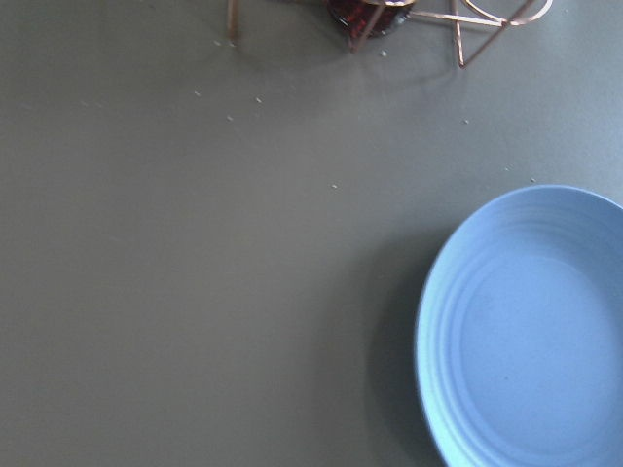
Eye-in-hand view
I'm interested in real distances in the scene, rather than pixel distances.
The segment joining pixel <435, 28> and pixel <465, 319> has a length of 0.213 meters.
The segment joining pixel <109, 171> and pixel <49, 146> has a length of 0.032 meters.
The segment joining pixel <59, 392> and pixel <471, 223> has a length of 0.245 meters.
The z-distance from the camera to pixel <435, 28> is 0.336 meters.
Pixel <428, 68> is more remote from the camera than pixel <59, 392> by 0.106 meters.
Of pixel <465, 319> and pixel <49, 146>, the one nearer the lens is pixel <49, 146>.
